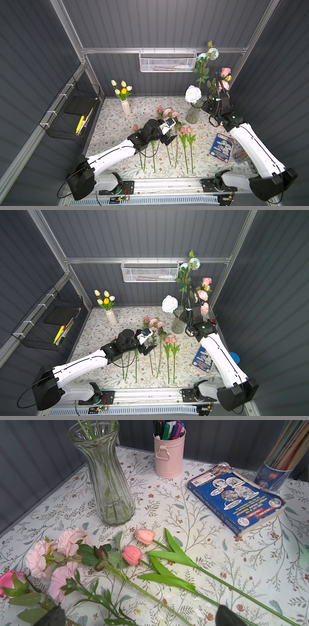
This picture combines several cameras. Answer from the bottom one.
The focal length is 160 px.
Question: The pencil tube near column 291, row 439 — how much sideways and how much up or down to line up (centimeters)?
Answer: right: 31.3 cm and up: 9.0 cm

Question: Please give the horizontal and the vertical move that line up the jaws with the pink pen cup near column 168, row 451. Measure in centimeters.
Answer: right: 8.6 cm and up: 6.2 cm

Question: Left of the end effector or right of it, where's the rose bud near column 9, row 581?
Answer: left

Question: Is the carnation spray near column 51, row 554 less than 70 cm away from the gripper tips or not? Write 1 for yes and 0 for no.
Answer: 1

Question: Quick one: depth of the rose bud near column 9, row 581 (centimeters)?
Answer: 31.2 cm

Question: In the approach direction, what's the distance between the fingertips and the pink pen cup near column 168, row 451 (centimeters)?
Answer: 41.9 cm

